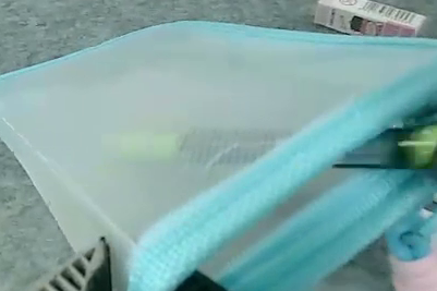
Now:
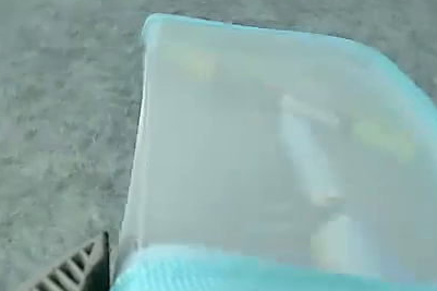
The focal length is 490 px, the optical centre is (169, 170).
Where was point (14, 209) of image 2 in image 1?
out of view
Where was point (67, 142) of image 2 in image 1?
out of view
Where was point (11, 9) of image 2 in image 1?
out of view
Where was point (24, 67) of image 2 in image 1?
out of view
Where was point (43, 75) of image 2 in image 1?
out of view
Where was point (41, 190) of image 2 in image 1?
out of view
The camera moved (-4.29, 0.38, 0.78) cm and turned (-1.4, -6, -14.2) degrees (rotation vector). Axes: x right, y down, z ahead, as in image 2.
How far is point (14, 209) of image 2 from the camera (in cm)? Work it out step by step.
Same point in image 1: out of view, so can't triangulate
Depth ≈ 23.2 cm
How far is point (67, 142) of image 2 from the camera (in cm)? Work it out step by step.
Same point in image 1: out of view, so can't triangulate
Depth ≈ 25.9 cm
